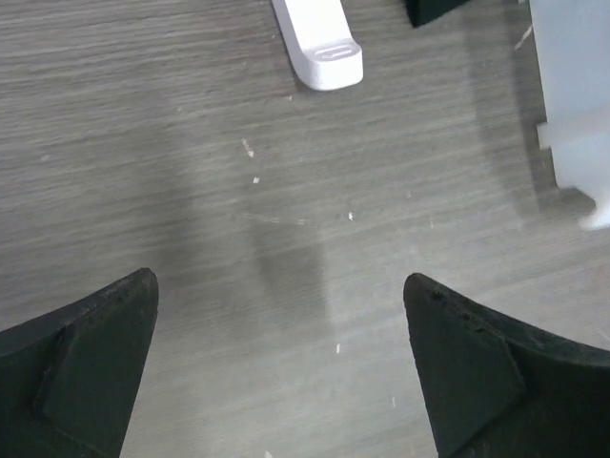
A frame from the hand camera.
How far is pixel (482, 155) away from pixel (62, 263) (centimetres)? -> ~23.9 centimetres
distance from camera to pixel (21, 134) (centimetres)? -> ~19.5 centimetres
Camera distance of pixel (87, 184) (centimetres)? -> ~20.1 centimetres
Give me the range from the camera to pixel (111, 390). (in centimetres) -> ~10.7 centimetres
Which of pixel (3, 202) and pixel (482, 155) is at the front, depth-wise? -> pixel (3, 202)
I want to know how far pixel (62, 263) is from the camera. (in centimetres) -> ~19.7 centimetres
